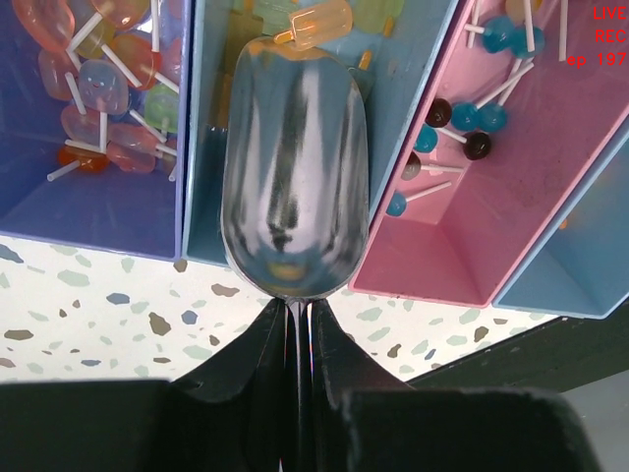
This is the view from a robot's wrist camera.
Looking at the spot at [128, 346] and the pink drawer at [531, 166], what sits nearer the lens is the pink drawer at [531, 166].
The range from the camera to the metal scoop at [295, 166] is 12.8 centimetres.
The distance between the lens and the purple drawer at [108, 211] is 17.3 centimetres.
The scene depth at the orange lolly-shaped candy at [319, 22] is 16.6 centimetres.
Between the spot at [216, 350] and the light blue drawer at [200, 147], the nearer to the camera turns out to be the light blue drawer at [200, 147].
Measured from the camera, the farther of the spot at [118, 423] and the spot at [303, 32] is the spot at [303, 32].
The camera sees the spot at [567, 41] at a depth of 16.9 centimetres.
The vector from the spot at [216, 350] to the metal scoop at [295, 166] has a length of 23.3 centimetres.
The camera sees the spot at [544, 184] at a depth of 17.2 centimetres.
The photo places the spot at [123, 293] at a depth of 27.0 centimetres.
